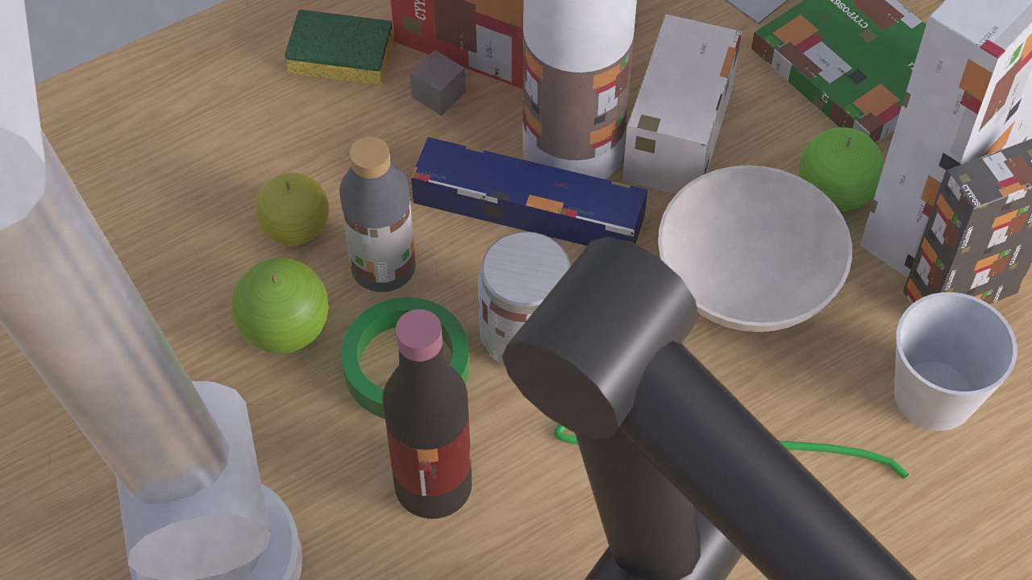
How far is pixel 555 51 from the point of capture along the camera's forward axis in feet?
4.360

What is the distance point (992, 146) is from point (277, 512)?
61.7 centimetres

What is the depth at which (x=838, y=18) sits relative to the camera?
1.544 m

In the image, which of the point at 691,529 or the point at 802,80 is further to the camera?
the point at 802,80

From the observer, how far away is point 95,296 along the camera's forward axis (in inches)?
35.94

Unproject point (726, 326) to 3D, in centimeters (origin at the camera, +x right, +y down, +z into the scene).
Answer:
(16.7, 2.9, 135.9)

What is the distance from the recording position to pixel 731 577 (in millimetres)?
1282

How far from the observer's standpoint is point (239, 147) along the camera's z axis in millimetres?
1498

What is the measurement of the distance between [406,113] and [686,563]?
0.602m

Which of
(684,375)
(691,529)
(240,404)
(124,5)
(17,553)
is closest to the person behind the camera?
(684,375)

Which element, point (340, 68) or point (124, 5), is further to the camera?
point (124, 5)

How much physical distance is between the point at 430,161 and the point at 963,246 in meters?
0.440

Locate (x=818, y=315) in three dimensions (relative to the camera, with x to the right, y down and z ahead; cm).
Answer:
(24.8, 2.1, 140.5)

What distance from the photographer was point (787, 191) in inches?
56.13

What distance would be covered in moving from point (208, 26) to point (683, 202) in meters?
0.479

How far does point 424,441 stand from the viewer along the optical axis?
47.21 inches

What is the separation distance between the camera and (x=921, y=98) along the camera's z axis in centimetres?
126.1

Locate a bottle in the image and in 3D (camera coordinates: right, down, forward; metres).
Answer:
[427,422], at (-0.061, 0.091, 1.184)
